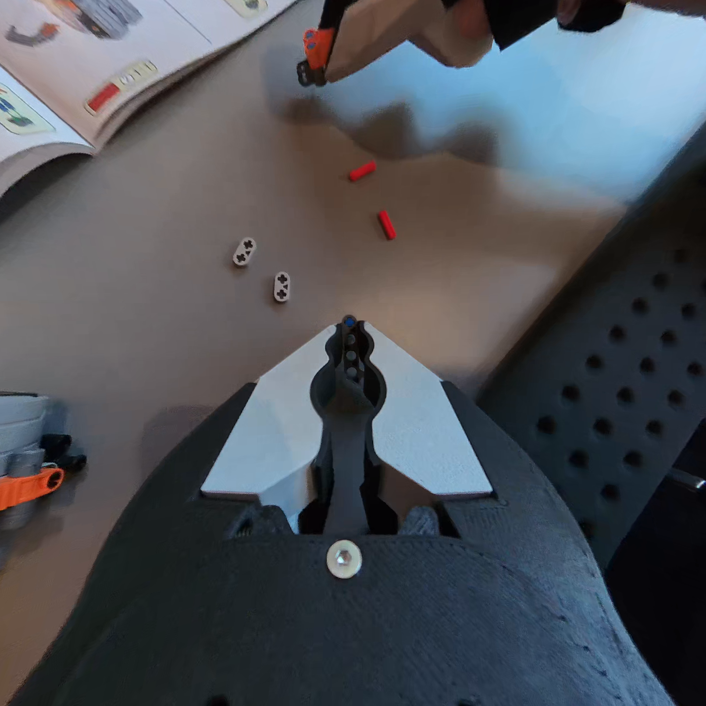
- the surface at x=354, y=278 camera range (metres): 0.161
- the surface at x=141, y=494 z distance from camera (metres): 0.064
- nearer the camera, the surface at x=478, y=505 or the surface at x=270, y=169: surface at x=478, y=505
- the surface at x=316, y=70 distance from lens (metres): 0.153
- depth of the surface at x=230, y=126 (metres): 0.160
- camera depth of the surface at x=68, y=147 (metres): 0.138
- distance between the surface at x=141, y=494 and the surface at x=270, y=169 (metres): 0.162
